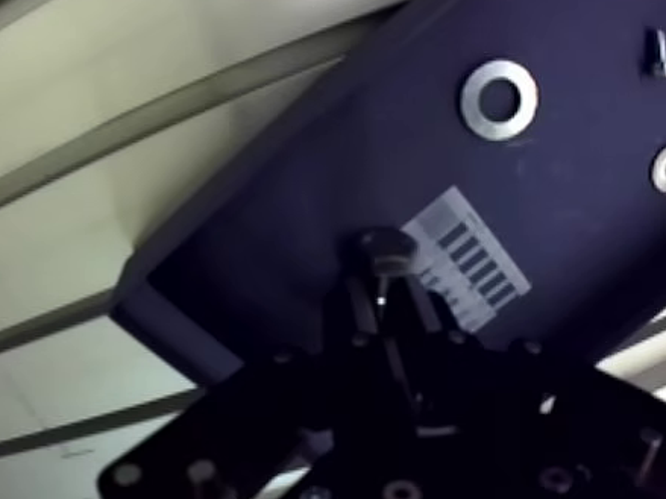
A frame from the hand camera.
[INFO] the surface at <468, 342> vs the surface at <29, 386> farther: the surface at <29, 386>
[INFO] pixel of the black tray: <612, 257>
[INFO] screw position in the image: <659, 52>
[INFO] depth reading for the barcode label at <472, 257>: 18.3 centimeters
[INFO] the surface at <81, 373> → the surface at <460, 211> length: 14.6 centimeters
